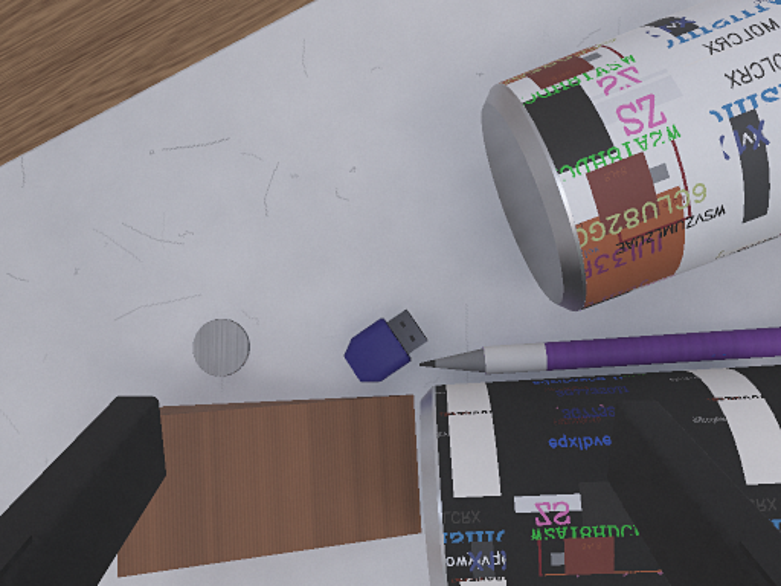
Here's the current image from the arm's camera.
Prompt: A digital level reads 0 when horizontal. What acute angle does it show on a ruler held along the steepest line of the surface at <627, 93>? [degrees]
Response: 18 deg

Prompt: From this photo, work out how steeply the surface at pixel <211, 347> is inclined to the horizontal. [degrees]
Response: 0 deg

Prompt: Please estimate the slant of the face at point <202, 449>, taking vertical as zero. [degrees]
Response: 70 deg

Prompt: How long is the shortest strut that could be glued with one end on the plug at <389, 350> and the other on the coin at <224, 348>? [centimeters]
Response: 3.7 centimetres

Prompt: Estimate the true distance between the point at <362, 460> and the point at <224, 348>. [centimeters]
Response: 6.7 centimetres

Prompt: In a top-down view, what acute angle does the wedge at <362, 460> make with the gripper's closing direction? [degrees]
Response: 4 deg

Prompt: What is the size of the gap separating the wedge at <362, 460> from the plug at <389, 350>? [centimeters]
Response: 0.6 centimetres

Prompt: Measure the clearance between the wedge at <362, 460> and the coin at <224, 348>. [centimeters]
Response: 1.0 centimetres

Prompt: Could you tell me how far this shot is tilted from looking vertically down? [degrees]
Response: 6 deg

